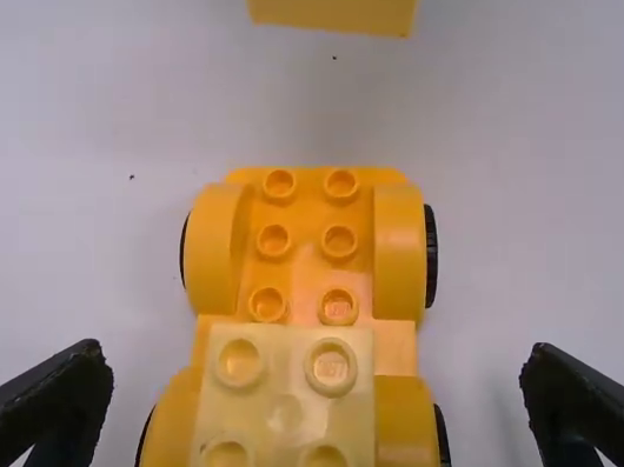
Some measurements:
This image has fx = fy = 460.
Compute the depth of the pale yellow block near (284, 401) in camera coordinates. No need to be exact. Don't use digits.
Eight centimetres.
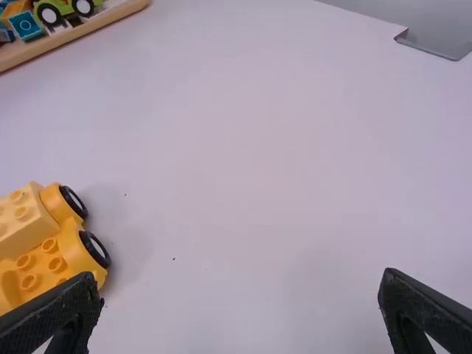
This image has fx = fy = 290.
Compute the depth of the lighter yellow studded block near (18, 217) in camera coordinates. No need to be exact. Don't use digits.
Seventeen centimetres.
